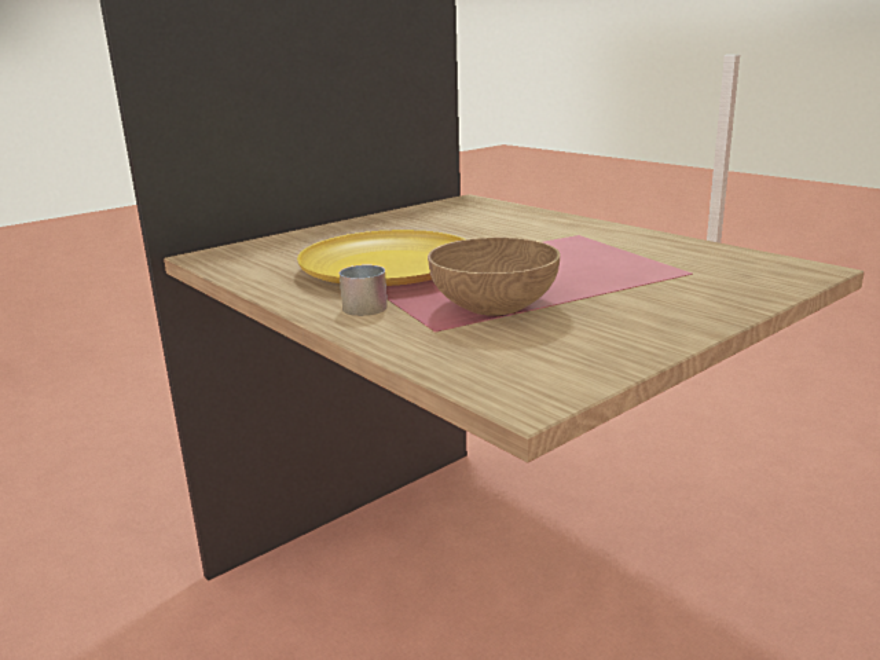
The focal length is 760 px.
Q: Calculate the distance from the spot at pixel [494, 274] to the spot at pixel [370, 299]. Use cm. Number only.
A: 17.7
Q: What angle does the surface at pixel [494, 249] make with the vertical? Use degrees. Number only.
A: 10
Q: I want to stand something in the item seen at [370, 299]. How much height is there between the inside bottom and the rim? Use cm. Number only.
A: 4.9
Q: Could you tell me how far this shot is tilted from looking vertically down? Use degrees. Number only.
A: 69
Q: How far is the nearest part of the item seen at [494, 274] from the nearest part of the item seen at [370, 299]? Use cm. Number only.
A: 5.9
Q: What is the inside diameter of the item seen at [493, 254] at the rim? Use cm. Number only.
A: 16.3
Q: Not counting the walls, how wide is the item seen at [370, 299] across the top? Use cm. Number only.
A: 5.7
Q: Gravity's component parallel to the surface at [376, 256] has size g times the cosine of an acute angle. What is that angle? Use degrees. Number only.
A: 89
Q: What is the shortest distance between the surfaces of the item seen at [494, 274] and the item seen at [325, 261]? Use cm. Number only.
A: 3.2
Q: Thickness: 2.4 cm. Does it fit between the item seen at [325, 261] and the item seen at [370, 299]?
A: no
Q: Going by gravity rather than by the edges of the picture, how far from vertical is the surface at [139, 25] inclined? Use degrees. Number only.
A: 0
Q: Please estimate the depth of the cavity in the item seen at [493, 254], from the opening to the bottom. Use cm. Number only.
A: 6.6
